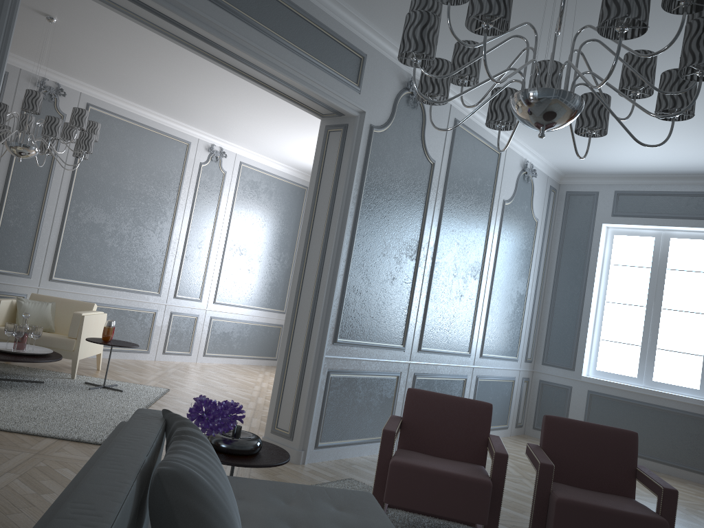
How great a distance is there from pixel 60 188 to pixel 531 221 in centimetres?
469

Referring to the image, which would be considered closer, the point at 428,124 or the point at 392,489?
the point at 392,489

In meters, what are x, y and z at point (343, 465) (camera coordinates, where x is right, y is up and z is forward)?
(-0.05, -1.34, 3.86)

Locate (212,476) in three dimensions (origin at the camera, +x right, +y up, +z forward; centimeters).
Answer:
(-26, -41, 113)

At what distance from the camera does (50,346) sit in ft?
16.6

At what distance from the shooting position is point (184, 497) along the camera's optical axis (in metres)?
1.00

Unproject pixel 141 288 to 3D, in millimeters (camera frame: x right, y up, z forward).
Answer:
(-2360, -394, 6848)

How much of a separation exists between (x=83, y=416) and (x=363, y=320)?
1.90 metres

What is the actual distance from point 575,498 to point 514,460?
8.17 feet

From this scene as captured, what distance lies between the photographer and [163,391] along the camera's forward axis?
5.22 metres

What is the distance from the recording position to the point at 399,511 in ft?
10.1

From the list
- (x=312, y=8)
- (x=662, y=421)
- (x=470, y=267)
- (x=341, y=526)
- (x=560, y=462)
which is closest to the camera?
(x=341, y=526)

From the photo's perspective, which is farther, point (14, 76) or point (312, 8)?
point (14, 76)

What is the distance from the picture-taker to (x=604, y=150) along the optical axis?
17.9 feet

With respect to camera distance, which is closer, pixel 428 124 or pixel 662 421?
pixel 428 124

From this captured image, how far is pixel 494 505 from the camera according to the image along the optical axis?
2691 mm

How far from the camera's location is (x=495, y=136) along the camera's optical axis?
5.31 metres

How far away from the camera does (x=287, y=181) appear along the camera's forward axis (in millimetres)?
8442

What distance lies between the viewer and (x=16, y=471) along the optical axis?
2.77 m

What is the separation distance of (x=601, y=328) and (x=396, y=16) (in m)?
4.03

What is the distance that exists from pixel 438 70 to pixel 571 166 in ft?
14.2

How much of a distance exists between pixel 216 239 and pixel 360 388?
13.3ft

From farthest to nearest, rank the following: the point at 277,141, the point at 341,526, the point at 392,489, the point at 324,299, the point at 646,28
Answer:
the point at 277,141, the point at 324,299, the point at 392,489, the point at 341,526, the point at 646,28
